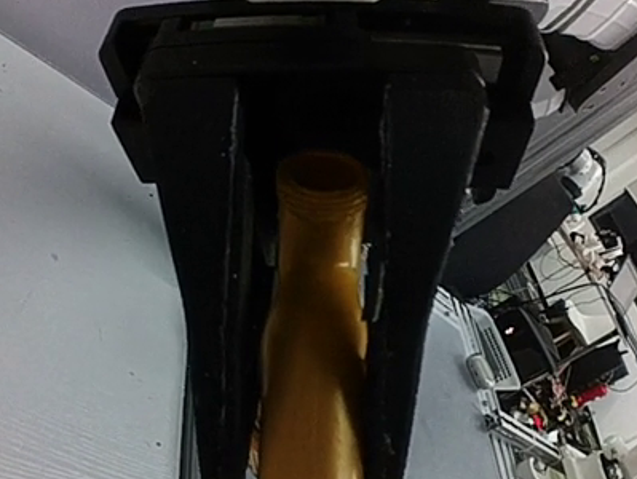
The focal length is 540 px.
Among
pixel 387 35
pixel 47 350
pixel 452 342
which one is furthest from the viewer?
pixel 452 342

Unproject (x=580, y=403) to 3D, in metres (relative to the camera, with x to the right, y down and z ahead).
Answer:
(2.230, 1.353, 4.099)

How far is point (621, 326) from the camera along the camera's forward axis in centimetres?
225.3

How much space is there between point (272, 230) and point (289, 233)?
0.026m

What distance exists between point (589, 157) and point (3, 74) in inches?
77.64

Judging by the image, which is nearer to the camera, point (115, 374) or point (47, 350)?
point (47, 350)

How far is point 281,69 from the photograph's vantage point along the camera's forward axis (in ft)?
0.336

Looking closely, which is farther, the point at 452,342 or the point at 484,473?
the point at 452,342

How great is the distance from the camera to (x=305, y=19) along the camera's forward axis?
112 mm

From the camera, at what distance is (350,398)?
9.1 cm

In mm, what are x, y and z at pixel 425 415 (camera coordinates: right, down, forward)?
(135, 219, 646)

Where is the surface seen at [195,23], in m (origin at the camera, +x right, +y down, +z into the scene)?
(-0.028, -0.050, 0.116)

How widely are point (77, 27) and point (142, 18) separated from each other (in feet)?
1.584

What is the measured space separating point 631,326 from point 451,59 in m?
2.729

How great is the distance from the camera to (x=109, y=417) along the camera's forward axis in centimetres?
33.8

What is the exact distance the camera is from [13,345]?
31.2 centimetres

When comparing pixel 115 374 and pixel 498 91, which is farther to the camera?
pixel 115 374

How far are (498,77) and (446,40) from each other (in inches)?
0.61

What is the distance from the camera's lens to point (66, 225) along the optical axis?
407 millimetres

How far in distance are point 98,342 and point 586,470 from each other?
0.897m

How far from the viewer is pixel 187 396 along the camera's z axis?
404mm

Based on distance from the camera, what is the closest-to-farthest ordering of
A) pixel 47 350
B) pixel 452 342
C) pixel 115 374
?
pixel 47 350, pixel 115 374, pixel 452 342

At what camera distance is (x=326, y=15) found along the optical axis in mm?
113
